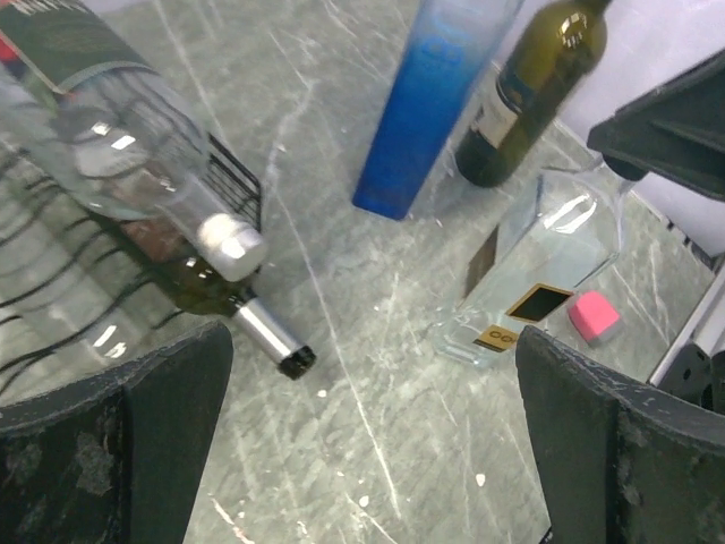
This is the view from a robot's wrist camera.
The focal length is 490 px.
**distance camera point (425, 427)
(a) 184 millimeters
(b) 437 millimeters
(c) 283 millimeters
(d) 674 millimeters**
(b)

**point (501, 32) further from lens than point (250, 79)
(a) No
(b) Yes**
(a)

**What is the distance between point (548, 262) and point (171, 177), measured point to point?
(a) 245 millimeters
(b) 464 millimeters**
(a)

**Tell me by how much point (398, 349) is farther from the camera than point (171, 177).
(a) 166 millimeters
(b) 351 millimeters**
(a)

